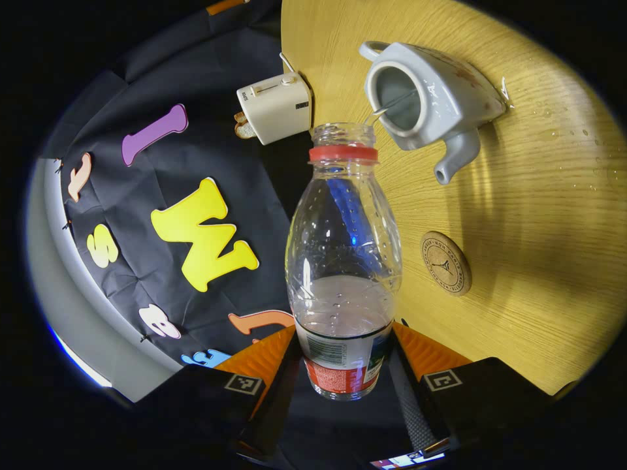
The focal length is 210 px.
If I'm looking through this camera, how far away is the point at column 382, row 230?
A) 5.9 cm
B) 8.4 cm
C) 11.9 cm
B) 8.4 cm
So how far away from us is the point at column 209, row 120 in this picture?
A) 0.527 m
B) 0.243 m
A) 0.527 m
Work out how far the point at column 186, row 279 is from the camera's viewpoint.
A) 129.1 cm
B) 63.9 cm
B) 63.9 cm
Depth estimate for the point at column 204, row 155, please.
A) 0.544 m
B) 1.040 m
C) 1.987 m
A) 0.544 m
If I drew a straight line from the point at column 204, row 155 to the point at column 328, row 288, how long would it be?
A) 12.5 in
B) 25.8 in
B) 25.8 in
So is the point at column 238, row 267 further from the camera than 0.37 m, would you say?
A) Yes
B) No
A) Yes
